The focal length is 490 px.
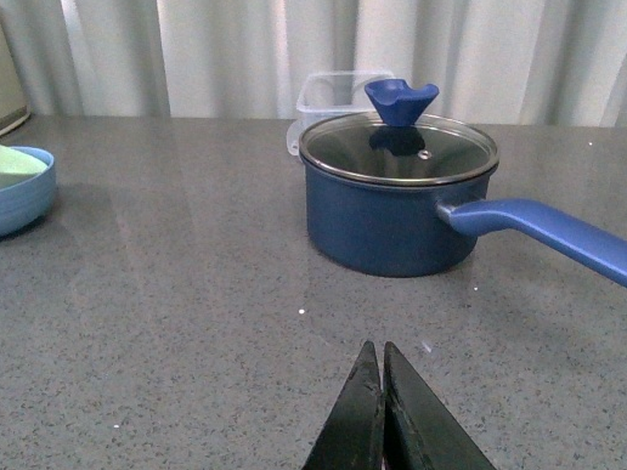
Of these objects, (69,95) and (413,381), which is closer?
(413,381)

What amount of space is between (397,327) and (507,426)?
0.102 metres

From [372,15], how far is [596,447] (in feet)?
2.083

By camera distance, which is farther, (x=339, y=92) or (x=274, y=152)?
(x=339, y=92)

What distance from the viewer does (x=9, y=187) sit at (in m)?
0.439

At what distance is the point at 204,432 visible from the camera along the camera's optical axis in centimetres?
27.3

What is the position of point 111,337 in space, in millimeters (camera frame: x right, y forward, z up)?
(-144, 345, -73)

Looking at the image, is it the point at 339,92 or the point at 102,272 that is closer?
the point at 102,272

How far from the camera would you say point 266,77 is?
0.791m

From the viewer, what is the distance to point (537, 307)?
36.5cm

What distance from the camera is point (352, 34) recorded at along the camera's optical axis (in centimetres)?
74.9

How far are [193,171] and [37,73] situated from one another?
41.3 centimetres

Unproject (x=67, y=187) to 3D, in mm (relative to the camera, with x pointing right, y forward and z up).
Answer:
(-291, 579, 56)

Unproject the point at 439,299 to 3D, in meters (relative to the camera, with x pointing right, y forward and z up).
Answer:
(0.099, 0.378, -0.051)

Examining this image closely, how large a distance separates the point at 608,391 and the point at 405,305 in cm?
14.4

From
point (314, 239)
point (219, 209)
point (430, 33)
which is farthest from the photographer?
point (430, 33)

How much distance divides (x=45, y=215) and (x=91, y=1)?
40.4cm

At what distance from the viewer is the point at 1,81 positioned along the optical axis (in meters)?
0.756

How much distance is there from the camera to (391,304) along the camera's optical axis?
1.223 ft

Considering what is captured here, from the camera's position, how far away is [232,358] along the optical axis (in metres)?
0.324

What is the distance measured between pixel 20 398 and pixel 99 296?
10.4 cm

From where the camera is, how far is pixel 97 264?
43.0cm

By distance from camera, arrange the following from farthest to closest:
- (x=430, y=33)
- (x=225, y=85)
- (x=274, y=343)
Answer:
1. (x=225, y=85)
2. (x=430, y=33)
3. (x=274, y=343)
